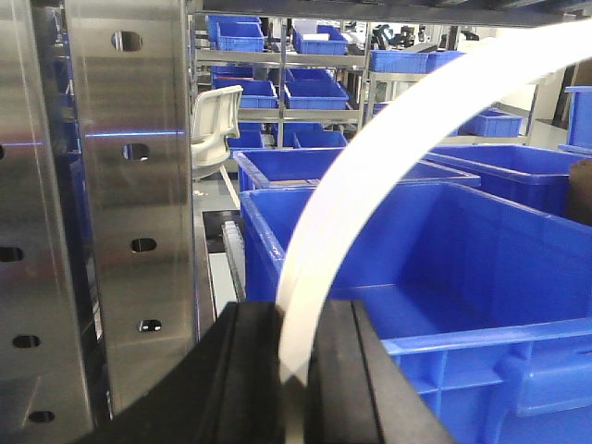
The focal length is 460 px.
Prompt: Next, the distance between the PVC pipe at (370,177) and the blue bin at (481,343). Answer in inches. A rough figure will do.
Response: Estimated: 8 in.

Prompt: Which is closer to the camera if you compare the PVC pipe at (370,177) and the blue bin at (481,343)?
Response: The PVC pipe is nearer.

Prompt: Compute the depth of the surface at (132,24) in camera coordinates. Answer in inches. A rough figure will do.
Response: Approximately 8 in.

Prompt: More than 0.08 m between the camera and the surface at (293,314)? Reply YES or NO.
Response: YES

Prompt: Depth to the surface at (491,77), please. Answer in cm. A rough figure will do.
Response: Somewhere near 9 cm.

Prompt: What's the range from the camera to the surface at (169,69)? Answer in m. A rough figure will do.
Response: Looks like 0.21 m.

